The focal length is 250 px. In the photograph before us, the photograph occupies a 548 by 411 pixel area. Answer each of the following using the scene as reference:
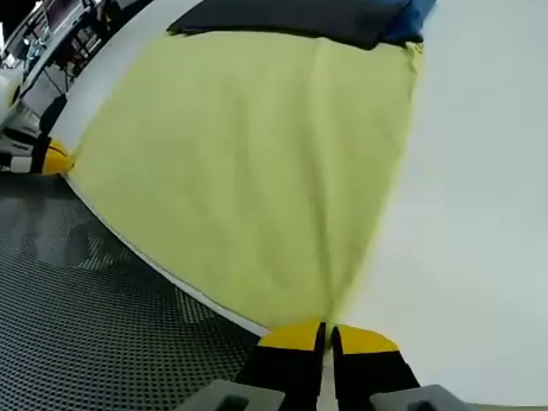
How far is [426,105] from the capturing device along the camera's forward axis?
139 millimetres

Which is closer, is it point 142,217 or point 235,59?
point 142,217

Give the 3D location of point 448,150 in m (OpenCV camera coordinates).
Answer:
(0.106, -0.035, 0.124)

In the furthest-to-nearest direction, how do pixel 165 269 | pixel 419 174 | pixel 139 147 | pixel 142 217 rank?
pixel 139 147 > pixel 142 217 > pixel 165 269 > pixel 419 174

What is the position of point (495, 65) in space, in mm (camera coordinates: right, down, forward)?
(193, -134, 134)

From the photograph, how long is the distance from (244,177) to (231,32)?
0.197 meters

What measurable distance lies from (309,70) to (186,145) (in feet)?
0.366

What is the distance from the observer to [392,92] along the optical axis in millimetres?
149

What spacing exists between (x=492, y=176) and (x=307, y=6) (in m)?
0.251

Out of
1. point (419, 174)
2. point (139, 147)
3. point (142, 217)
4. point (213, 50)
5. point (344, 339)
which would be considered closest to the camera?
point (344, 339)

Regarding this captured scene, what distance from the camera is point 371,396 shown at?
51mm

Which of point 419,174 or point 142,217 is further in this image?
point 142,217

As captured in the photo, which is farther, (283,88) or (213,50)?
(213,50)

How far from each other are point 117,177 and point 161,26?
31.3cm

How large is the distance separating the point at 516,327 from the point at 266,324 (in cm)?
14.5

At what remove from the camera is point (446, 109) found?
0.134 m

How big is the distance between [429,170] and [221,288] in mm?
139

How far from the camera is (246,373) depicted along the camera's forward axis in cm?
7.0

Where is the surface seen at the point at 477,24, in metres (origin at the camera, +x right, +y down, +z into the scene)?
(0.219, -0.218, 0.158)

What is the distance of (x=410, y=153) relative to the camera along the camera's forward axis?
13.1cm

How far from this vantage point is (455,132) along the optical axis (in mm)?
126

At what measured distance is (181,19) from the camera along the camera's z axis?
0.927ft

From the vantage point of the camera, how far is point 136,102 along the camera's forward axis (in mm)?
236
